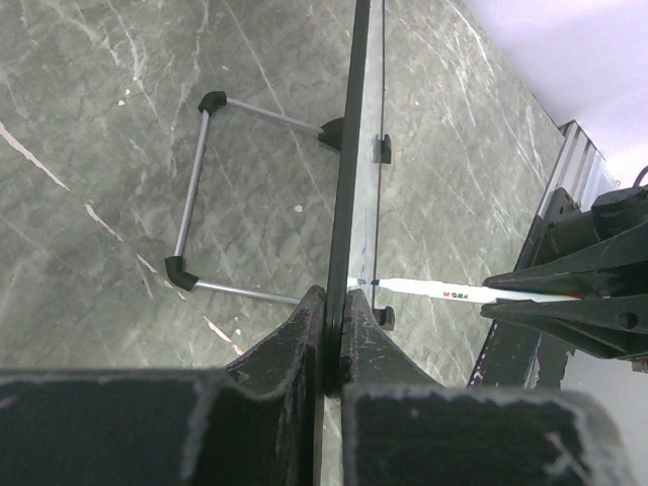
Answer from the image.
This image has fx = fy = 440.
The z-distance from the camera to pixel (569, 155) is 651 mm.
Measured from the camera, pixel (611, 393) is 511 mm away.
From the camera's viewpoint, the farther of pixel (106, 28) and pixel (65, 301) is pixel (106, 28).
Along the camera's viewing axis, pixel (98, 165) is 289 mm out.
From the lens, pixel (264, 192) is about 347 mm away.
The z-distance from the camera to pixel (442, 345) is 392 mm.
